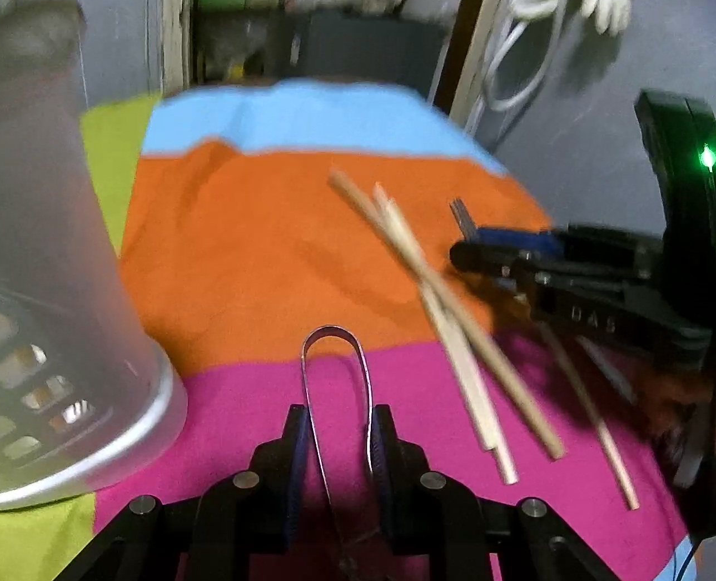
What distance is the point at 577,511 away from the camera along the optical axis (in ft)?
0.364

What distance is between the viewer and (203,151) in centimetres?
23.0

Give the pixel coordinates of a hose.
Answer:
(492, 75)

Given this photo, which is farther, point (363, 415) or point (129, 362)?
point (363, 415)

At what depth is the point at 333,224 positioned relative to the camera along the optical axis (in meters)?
0.212

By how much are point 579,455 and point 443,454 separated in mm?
80

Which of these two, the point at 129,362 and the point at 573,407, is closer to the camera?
the point at 129,362

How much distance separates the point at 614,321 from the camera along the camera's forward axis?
0.327 feet

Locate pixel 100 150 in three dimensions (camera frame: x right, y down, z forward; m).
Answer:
(-0.226, -0.136, 0.224)

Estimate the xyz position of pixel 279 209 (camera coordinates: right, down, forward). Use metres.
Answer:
(-0.049, -0.053, 0.211)

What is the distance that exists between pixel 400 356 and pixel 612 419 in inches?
5.45

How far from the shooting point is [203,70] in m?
1.296

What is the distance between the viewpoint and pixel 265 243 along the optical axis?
18.9cm

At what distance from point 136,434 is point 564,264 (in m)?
0.188

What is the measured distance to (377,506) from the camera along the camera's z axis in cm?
11.0

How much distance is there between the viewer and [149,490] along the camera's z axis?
94 millimetres

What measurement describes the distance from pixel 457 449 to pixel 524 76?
3.064 ft

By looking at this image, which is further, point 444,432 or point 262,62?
point 262,62
